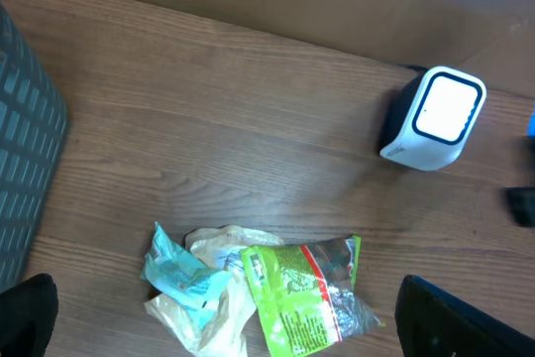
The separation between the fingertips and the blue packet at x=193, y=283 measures 0.29 meters.
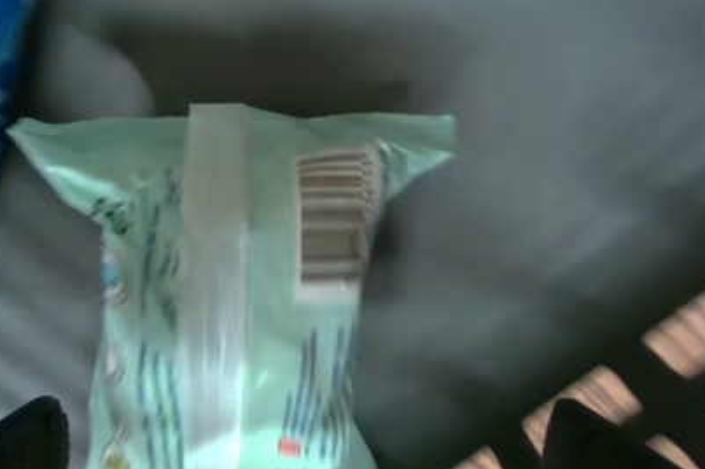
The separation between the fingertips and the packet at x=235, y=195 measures 0.04 meters.
